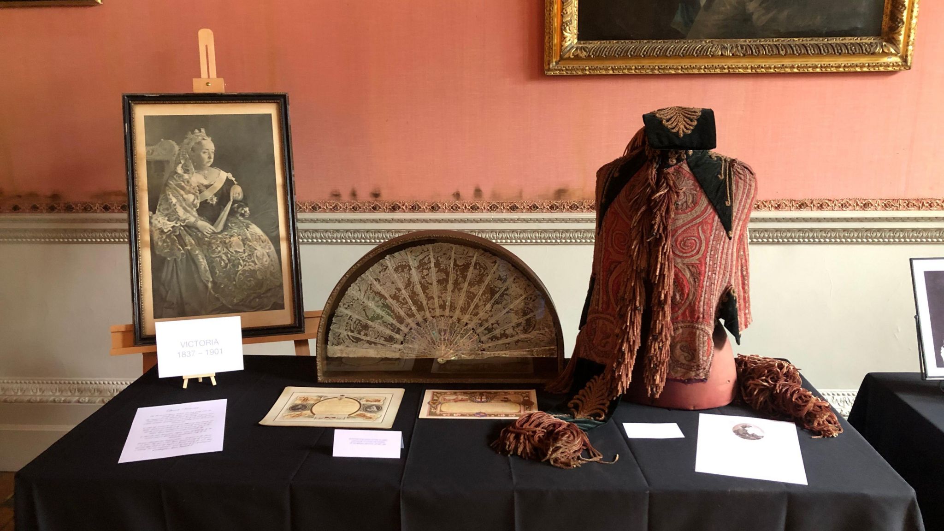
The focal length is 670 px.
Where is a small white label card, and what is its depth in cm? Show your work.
Pixel: (749, 449)
Endpoints: (699, 439), (802, 459)
Apparent span = sqrt((802 - 699)^2 + (459 - 439)^2) = 105 px
Actual span: about 19.9 cm
Depth = focal length * actual span / apparent span = 670 * 19.9 / 105 = 127.0 cm
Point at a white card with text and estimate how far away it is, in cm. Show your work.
Pixel: (175, 430)
Endpoints: (125, 443), (226, 418)
Apparent span = sqrt((226 - 125)^2 + (443 - 418)^2) = 104 px
Actual span: about 21.2 cm
Depth = focal length * actual span / apparent span = 670 * 21.2 / 104 = 136.6 cm
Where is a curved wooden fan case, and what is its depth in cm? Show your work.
Pixel: (440, 315)
Endpoints: (323, 315), (557, 317)
Apparent span = sqrt((557 - 323)^2 + (317 - 315)^2) = 234 px
Actual span: about 54.9 cm
Depth = focal length * actual span / apparent span = 670 * 54.9 / 234 = 157.2 cm
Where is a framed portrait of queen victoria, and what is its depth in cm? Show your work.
Pixel: (212, 211)
Endpoints: (197, 96), (243, 333)
Apparent span = sqrt((243 - 197)^2 + (333 - 96)^2) = 241 px
Actual span: about 59.2 cm
Depth = focal length * actual span / apparent span = 670 * 59.2 / 241 = 164.6 cm
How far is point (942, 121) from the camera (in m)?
1.92
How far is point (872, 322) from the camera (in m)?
2.05
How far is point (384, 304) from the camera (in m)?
1.59
